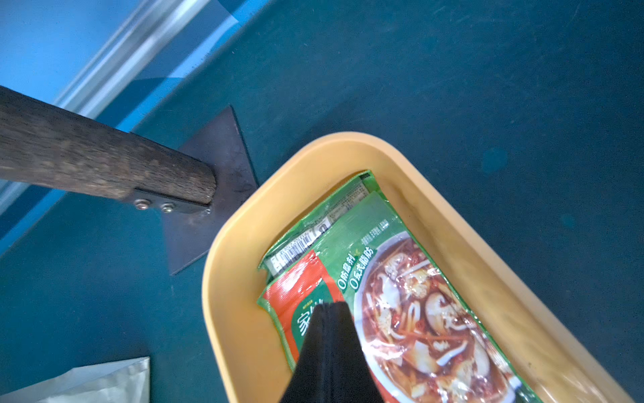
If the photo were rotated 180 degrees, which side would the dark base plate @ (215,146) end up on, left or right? right
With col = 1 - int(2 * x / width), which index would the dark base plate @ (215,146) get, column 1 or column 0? column 1
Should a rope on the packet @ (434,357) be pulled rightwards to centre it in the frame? no
